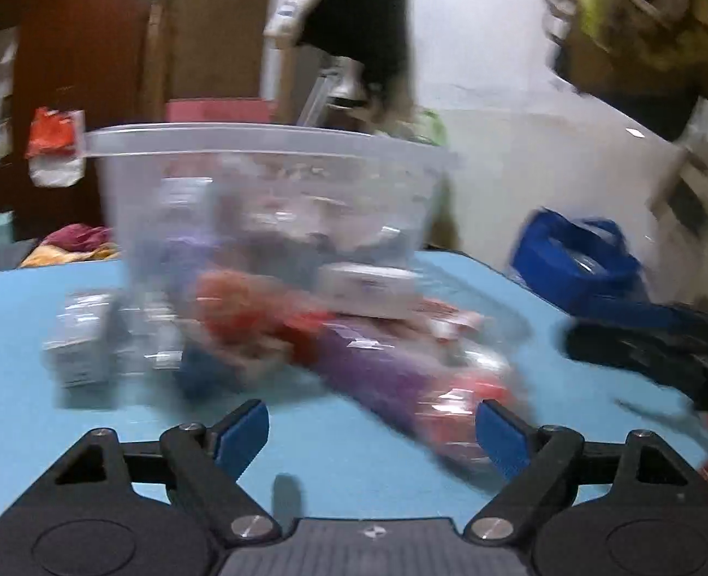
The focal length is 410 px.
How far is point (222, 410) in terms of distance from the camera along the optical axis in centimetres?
18.6

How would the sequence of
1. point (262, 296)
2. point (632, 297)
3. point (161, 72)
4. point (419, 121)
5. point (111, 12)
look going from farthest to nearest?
point (161, 72) > point (111, 12) > point (419, 121) > point (632, 297) > point (262, 296)

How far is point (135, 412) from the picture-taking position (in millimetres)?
170

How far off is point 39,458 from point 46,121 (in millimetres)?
2357

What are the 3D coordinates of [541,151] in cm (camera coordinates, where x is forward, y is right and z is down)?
(79.5, 40.8, -30.7)

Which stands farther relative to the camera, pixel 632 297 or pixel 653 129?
pixel 632 297

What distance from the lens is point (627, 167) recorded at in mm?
600

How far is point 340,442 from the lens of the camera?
175mm

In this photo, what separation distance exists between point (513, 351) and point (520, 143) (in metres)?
0.743

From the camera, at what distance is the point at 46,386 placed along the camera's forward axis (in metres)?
0.171

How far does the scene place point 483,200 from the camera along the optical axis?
994 mm

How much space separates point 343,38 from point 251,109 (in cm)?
158.4

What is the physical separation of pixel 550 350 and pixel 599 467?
22.6 centimetres

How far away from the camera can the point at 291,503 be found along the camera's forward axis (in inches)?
5.50

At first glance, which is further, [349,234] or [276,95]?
[276,95]

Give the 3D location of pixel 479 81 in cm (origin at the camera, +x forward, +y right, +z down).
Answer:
(94.8, 32.5, -55.3)

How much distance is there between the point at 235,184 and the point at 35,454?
184 millimetres

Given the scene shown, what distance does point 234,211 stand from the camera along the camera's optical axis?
0.796ft

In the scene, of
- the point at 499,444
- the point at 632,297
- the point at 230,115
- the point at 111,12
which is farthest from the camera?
the point at 230,115

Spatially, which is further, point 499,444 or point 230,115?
point 230,115

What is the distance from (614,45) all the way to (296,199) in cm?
47.4

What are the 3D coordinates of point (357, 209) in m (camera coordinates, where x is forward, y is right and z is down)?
(0.287, 0.002, -0.056)

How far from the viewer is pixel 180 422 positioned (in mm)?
172
